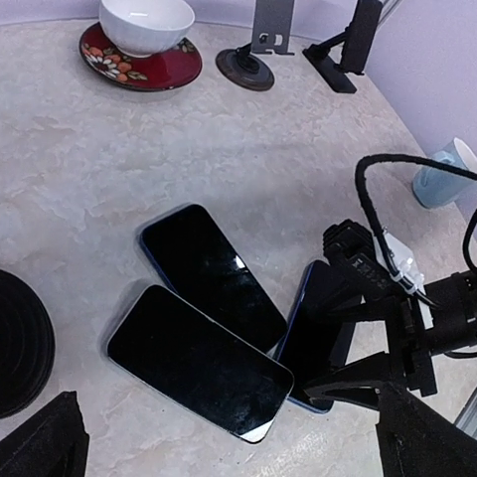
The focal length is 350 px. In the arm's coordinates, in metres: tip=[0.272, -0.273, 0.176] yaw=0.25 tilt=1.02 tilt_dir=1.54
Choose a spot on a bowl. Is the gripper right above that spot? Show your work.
Bowl: at (142, 27)
Where the gripper would land: (134, 413)
Gap right in the picture: about -0.051 m (measured parallel to the ground, though from here the point appears right of the landing spot)
Gap up in the picture: about 0.357 m
Picture right, in the arm's axes = (cos(yaw), sin(yaw)) = (cos(0.25), sin(0.25)) = (0.969, 0.247)
Picture up, in the arm's axes = (-sin(yaw), cos(yaw)) = (-0.247, 0.969)
Move = gap right * picture right + gap up * picture up = -0.051 * (0.969, 0.247) + 0.357 * (-0.247, 0.969) = (-0.138, 0.333) m
New position = tip + move = (0.272, -0.273) + (-0.138, 0.333) = (0.134, 0.060) m
Distance to move = sqrt((-0.138)^2 + 0.333^2) = 0.360 m
Lined up (within 0.02 m)? 0.360 >= 0.02, so no
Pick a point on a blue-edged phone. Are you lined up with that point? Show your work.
Blue-edged phone: at (315, 347)
Where the gripper would land: (134, 413)
Gap right in the picture: about 0.161 m
Gap up in the picture: about 0.059 m
Picture right, in the arm's axes = (cos(yaw), sin(yaw)) = (cos(0.25), sin(0.25)) = (0.969, 0.247)
Picture up, in the arm's axes = (-sin(yaw), cos(yaw)) = (-0.247, 0.969)
Move = gap right * picture right + gap up * picture up = 0.161 * (0.969, 0.247) + 0.059 * (-0.247, 0.969) = (0.141, 0.097) m
New position = tip + move = (0.272, -0.273) + (0.141, 0.097) = (0.413, -0.176) m
Distance to move = sqrt(0.141^2 + 0.097^2) = 0.171 m
Lined up (within 0.02 m)? 0.171 >= 0.02, so no
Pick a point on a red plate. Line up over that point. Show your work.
Red plate: at (173, 69)
Where the gripper would land: (134, 413)
Gap right in the picture: about 0.002 m
Gap up in the picture: about 0.383 m
Picture right, in the arm's axes = (cos(yaw), sin(yaw)) = (cos(0.25), sin(0.25)) = (0.969, 0.247)
Picture up, in the arm's axes = (-sin(yaw), cos(yaw)) = (-0.247, 0.969)
Move = gap right * picture right + gap up * picture up = 0.002 * (0.969, 0.247) + 0.383 * (-0.247, 0.969) = (-0.093, 0.372) m
New position = tip + move = (0.272, -0.273) + (-0.093, 0.372) = (0.179, 0.099) m
Distance to move = sqrt((-0.093)^2 + 0.372^2) = 0.383 m
Lined up before moving (within 0.02 m)? 0.383 >= 0.02, so no
